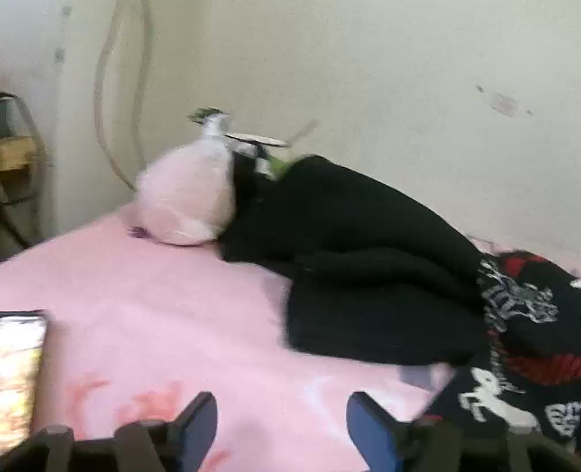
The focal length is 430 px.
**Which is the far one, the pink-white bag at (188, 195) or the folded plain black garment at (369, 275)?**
The pink-white bag

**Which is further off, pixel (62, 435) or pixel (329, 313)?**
Pixel (329, 313)

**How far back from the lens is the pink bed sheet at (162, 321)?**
30.9 centimetres

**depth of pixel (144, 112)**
64.3 centimetres

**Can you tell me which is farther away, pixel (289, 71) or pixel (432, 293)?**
Pixel (289, 71)

